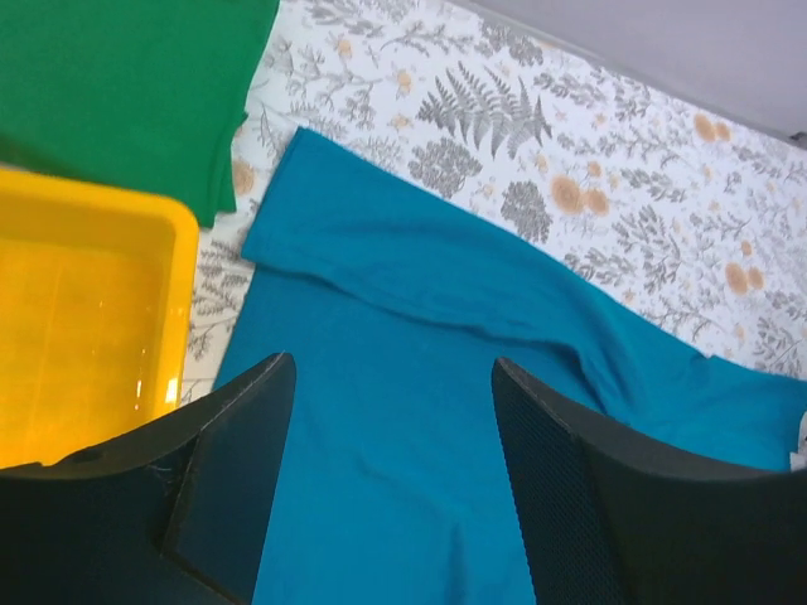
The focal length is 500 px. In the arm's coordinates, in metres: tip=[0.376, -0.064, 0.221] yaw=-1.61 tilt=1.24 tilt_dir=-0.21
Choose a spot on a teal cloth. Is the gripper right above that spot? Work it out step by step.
Teal cloth: at (394, 295)
Spot straight below the gripper: (259, 422)
Error right in the image ~ 0.090 m
Error up in the image ~ 0.097 m
Image right, in the arm's axes = (cos(yaw), sin(yaw)) = (cos(-1.61), sin(-1.61)) = (-0.039, -0.999)
Image up, in the arm's axes = (-sin(yaw), cos(yaw)) = (0.999, -0.039)
Move = error right * image right + error up * image up = 0.090 * (-0.039, -0.999) + 0.097 * (0.999, -0.039) = (0.093, -0.094) m
Goal = tip + move = (0.376, -0.064) + (0.093, -0.094) = (0.469, -0.158) m
Length of the move = sqrt(0.093**2 + (-0.094)**2) = 0.132 m
Lined up (within 0.02 m)? 0.132 >= 0.02, so no
